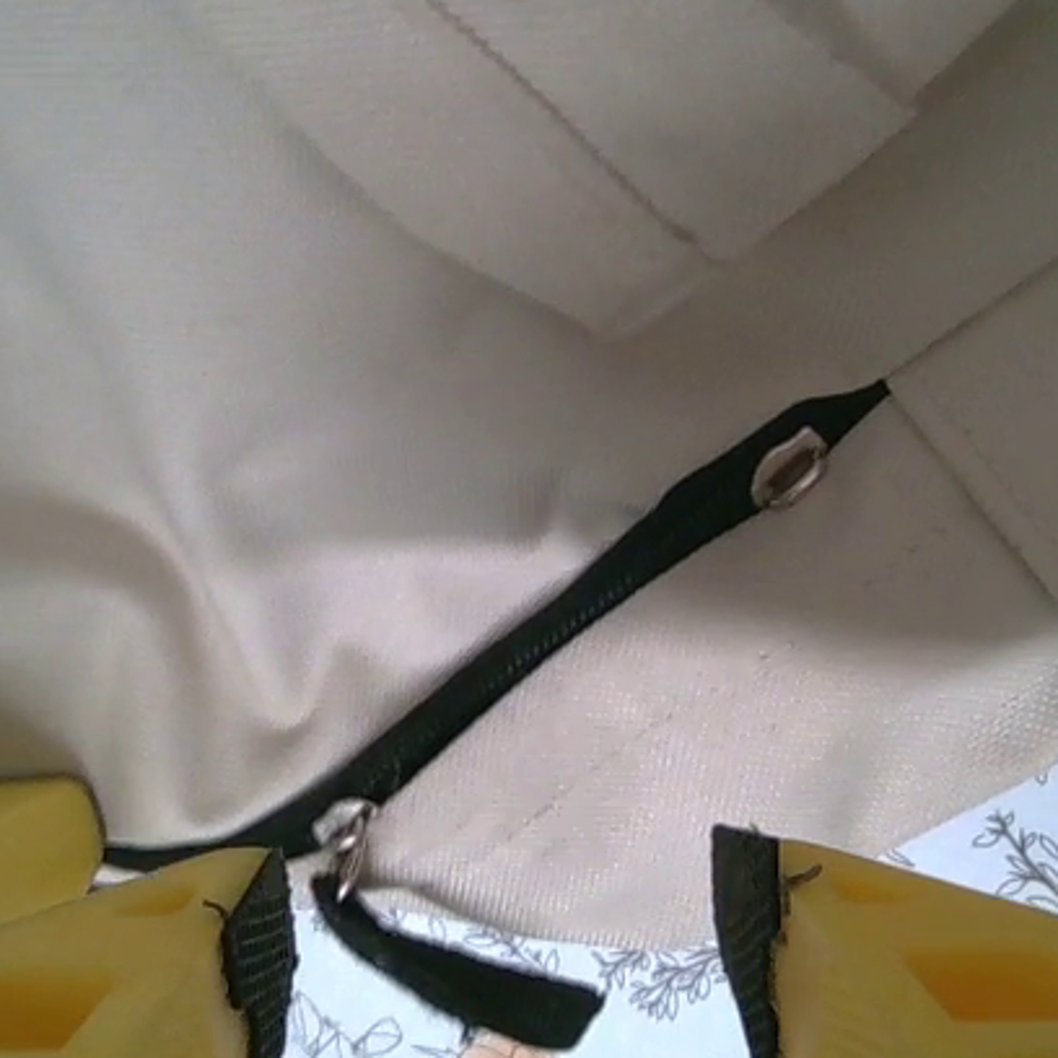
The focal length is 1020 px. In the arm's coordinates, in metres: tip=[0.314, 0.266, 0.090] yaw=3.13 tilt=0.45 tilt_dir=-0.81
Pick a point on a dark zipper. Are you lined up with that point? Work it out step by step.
Dark zipper: at (543, 623)
Going straight down, the gripper lands at: (612, 730)
Gap right in the picture ≈ -0.009 m
Gap up in the picture ≈ 0.013 m
Picture right, in the arm's axes = (cos(yaw), sin(yaw)) = (cos(3.13), sin(3.13)) = (-1.000, 0.012)
Picture up, in the arm's axes = (-sin(yaw), cos(yaw)) = (-0.012, -1.000)
Move = gap right * picture right + gap up * picture up = -0.009 * (-1.000, 0.012) + 0.013 * (-0.012, -1.000) = (0.009, -0.013) m
New position = tip + move = (0.314, 0.266) + (0.009, -0.013) = (0.323, 0.253) m
Distance to move = sqrt(0.009^2 + (-0.013)^2) = 0.016 m
Lined up (within 0.02 m)? 0.016 < 0.02, so yes
